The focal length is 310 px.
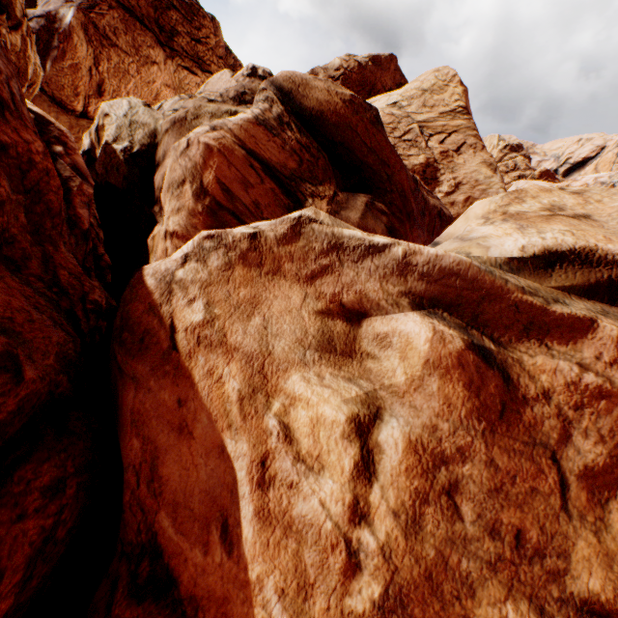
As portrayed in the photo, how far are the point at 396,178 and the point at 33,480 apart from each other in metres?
12.0

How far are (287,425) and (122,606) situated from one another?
3.10 meters

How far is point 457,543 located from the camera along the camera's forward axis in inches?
150

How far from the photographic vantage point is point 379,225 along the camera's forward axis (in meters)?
9.84

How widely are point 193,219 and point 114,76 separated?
27.1 metres

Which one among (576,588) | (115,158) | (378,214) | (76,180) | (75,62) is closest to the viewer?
(576,588)

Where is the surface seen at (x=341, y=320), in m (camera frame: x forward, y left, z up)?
(5.07, -0.53, -0.18)

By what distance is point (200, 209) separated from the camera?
770 cm

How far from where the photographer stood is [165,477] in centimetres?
456

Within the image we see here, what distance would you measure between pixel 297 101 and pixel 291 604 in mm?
12501

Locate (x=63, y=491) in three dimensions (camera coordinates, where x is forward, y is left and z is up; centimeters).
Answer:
(408, 324, -242)

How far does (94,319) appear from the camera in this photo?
643 centimetres

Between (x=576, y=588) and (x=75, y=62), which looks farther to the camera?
(x=75, y=62)

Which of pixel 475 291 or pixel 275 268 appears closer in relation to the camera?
pixel 475 291

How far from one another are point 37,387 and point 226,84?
15.5 meters

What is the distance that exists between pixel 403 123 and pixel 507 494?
40.4 m

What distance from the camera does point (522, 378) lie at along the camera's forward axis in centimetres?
404

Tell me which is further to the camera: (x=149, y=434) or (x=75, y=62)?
(x=75, y=62)

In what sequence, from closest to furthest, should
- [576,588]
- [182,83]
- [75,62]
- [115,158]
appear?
1. [576,588]
2. [115,158]
3. [75,62]
4. [182,83]

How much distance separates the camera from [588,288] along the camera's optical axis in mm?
4133

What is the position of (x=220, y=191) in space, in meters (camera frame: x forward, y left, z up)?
(7.82, 2.24, 2.97)

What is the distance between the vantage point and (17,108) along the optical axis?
206 inches

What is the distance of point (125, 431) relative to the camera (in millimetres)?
4934
